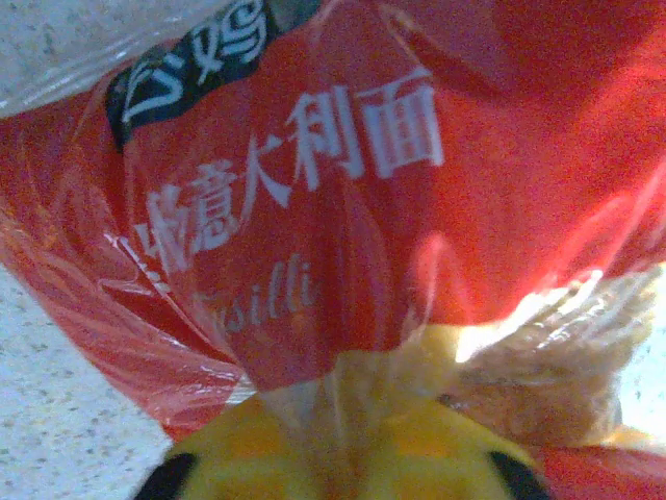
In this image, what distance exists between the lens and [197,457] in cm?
6.0

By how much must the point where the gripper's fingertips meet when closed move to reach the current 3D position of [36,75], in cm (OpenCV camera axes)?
(-9.5, -9.1, 3.4)

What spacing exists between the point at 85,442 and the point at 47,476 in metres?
0.021

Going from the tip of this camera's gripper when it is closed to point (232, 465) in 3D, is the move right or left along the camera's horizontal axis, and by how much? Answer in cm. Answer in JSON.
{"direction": "left", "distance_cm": 1.6}

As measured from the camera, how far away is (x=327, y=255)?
0.235ft

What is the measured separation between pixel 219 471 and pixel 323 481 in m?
0.015

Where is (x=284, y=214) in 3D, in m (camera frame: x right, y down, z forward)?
(-0.009, -0.007, 0.072)

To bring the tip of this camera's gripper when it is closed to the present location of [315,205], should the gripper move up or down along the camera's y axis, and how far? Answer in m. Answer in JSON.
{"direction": "up", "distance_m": 0.043}

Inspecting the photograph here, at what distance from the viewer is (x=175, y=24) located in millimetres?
123

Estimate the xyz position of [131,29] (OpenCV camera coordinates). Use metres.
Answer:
(-0.062, -0.069, 0.124)

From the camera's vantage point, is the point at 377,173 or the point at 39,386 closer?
the point at 377,173

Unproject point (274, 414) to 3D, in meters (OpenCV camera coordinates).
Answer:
(-0.011, 0.029, 0.073)

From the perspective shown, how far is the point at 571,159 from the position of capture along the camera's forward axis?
0.255ft

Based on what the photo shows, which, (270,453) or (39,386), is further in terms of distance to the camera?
(39,386)

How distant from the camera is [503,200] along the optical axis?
76 mm

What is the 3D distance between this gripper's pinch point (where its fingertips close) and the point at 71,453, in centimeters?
11.6

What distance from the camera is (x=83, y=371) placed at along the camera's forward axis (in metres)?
0.141

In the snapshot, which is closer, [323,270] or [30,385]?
[323,270]

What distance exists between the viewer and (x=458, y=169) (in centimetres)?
7.3

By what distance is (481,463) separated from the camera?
5.9 cm

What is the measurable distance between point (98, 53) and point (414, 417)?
13.7 cm

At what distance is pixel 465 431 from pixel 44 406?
14.9cm

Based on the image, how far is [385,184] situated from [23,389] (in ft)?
0.497

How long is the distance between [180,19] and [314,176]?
0.288ft

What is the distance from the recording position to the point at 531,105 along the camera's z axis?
0.076 m
